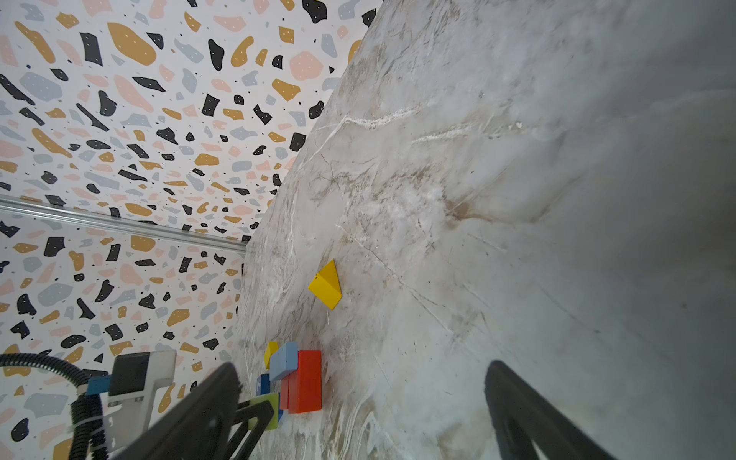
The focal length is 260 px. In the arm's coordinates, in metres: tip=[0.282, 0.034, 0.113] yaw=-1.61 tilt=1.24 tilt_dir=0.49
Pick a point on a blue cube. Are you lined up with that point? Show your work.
Blue cube: at (285, 360)
Going straight down, the gripper lands at: (506, 373)
Offset right in the image ≈ -0.236 m
Offset up in the image ≈ 0.015 m
Image right, in the arm's axes = (cos(yaw), sin(yaw)) = (cos(-1.61), sin(-1.61)) = (-0.039, -0.999)
Image up, in the arm's axes = (-sin(yaw), cos(yaw)) = (0.999, -0.039)
Move = offset right × image right + offset up × image up = -0.236 × (-0.039, -0.999) + 0.015 × (0.999, -0.039) = (0.024, 0.235) m
New position = tip + move = (0.282, 0.034) + (0.024, 0.235) = (0.306, 0.269) m
Distance to move = √(0.024² + 0.235²) = 0.236 m
Lined up (within 0.02 m)? 0.236 ≥ 0.02, so no
